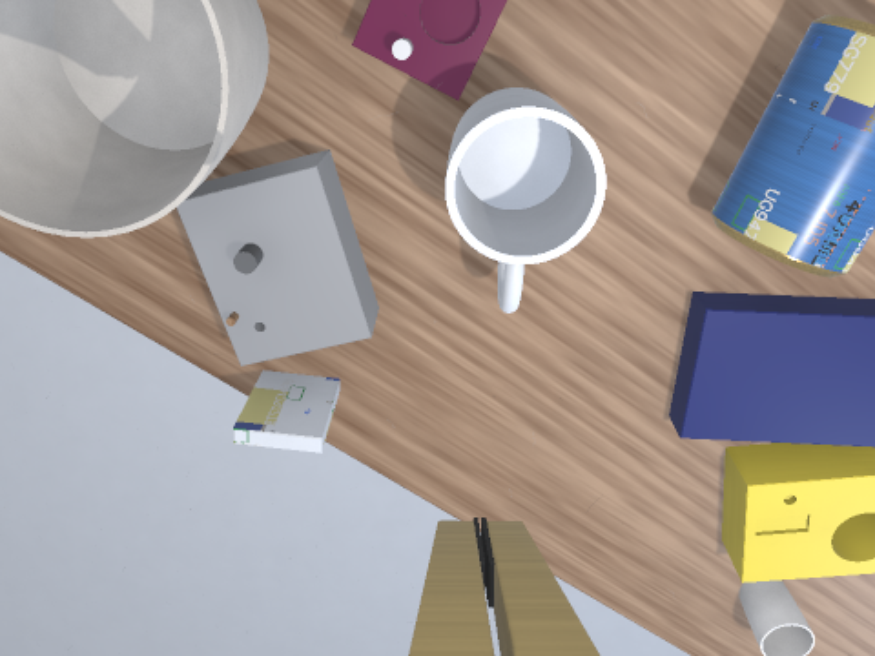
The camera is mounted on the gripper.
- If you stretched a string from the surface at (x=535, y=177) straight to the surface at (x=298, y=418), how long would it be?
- 193 millimetres
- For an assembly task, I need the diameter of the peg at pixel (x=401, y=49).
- 9 millimetres
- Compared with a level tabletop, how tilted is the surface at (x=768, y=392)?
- 0°
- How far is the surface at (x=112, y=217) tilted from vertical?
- 3°
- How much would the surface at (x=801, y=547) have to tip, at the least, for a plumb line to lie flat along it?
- 90°
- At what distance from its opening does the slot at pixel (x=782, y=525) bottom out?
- 3 millimetres
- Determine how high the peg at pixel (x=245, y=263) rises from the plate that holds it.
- 14 millimetres
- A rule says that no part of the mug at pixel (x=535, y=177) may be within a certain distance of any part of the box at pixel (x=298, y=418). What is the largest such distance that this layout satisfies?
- 122 millimetres
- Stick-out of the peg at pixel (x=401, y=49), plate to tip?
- 13 millimetres
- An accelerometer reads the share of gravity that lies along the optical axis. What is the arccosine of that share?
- 25°
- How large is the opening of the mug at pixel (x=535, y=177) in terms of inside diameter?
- 65 millimetres
